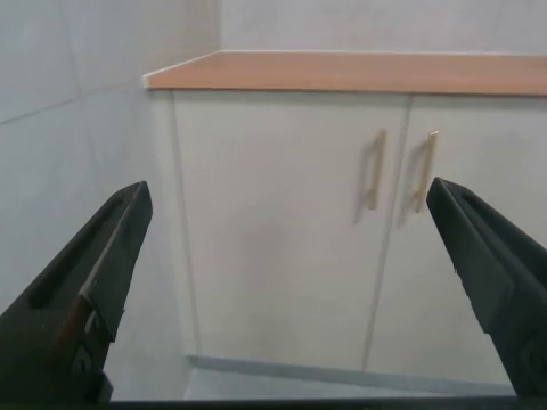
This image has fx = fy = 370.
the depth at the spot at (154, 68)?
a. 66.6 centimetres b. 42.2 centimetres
a. 66.6 centimetres
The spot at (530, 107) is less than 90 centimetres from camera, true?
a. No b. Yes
b. Yes
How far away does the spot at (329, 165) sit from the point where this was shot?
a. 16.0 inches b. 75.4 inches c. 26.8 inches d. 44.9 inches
c. 26.8 inches
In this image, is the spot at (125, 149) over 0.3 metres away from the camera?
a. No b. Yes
b. Yes
